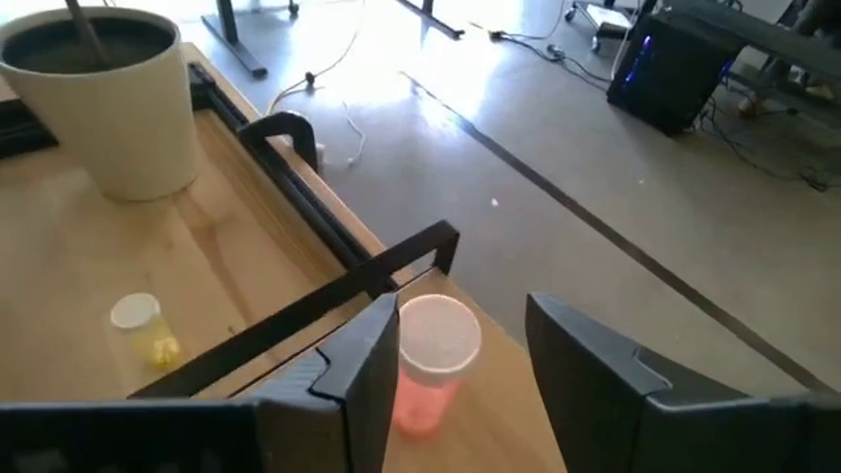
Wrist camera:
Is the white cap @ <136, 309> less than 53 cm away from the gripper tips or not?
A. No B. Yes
B.
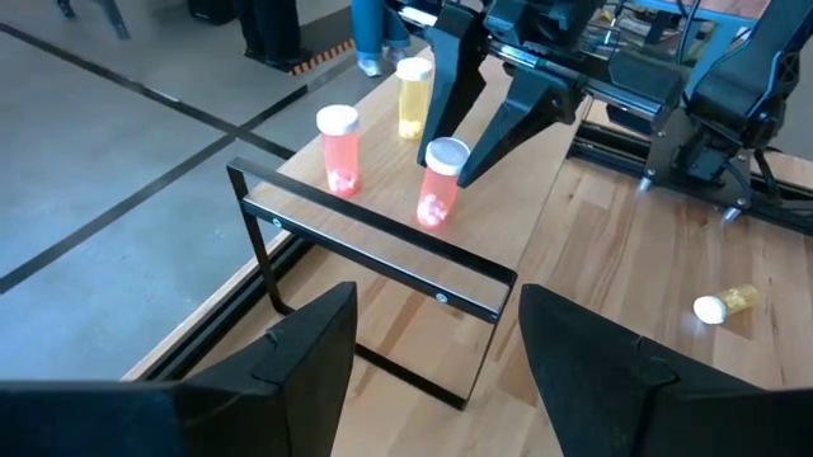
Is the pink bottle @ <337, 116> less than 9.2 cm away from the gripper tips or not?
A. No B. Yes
A.
